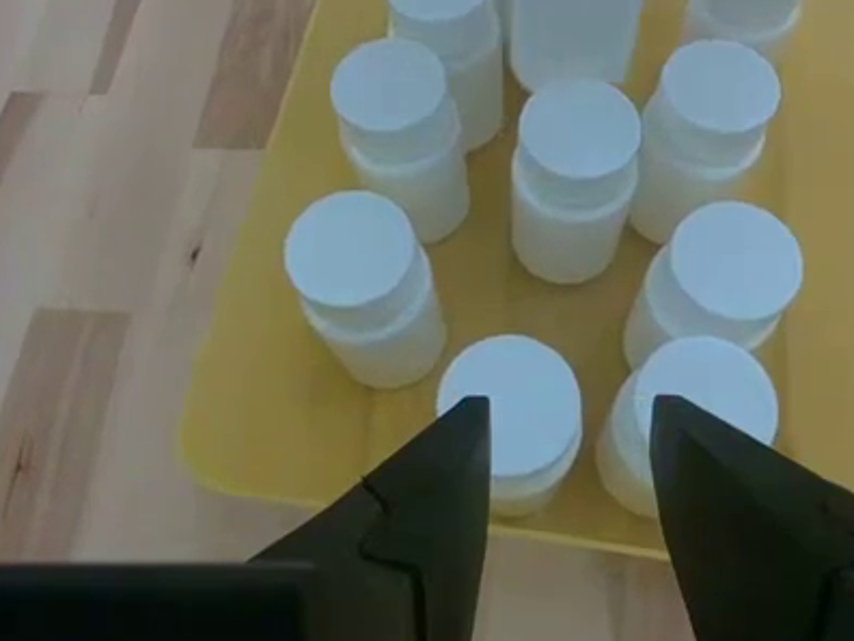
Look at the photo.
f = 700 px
Vertical direction only, in the image: which way is the tray seen at (259, 441) from the white bottle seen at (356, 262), up or down? Down.
From what you can see, is the white bottle too wide to fit between fingers opened to 7 cm? Reply YES or NO. NO.
